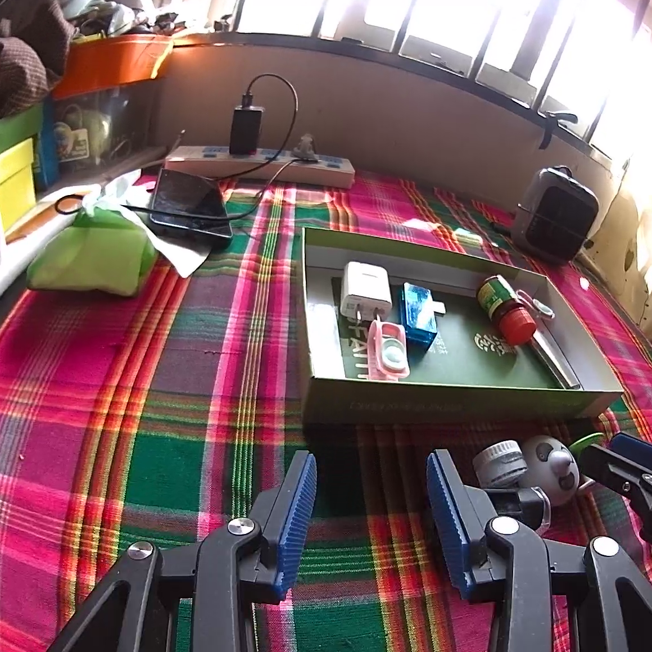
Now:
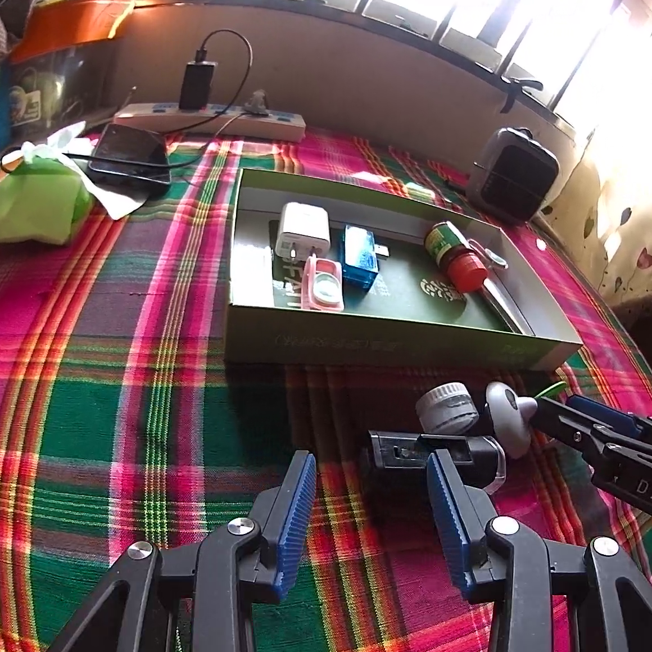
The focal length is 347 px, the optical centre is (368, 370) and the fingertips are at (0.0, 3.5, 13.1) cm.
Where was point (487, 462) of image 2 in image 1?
[534, 510]
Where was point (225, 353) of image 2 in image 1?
[303, 415]
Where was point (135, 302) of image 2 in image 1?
[211, 361]
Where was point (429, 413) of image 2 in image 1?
[485, 469]
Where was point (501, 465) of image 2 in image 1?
[546, 512]
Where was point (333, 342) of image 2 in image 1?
[401, 405]
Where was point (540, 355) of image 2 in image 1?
[585, 405]
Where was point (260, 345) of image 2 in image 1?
[337, 409]
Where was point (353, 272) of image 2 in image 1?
[415, 333]
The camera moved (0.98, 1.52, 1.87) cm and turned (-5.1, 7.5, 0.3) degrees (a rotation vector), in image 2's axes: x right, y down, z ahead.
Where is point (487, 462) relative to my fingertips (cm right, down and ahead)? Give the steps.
Same point in image 1: (534, 510)
Lens distortion: too large to triangulate
Estimated depth ≈ 14.4 cm
Right of the camera ≈ 5.3 cm
Down from the camera ≈ 4.1 cm
Offset = (right, down, depth) - fingertips = (5.3, 4.1, 14.4) - (0.0, 3.5, 13.1) = (5.3, 0.6, 1.3) cm
Would closing now pinch that exact spot? no
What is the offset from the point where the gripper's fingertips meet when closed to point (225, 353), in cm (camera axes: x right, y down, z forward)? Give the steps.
Same point in image 1: (303, 415)
Lens distortion: too large to triangulate
Estimated depth ≈ 14.2 cm
Right of the camera ≈ -6.2 cm
Down from the camera ≈ -0.7 cm
Offset = (right, down, depth) - fingertips = (-6.2, -0.7, 14.2) - (0.0, 3.5, 13.1) = (-6.2, -4.2, 1.1) cm
Would closing now pinch that exact spot? no
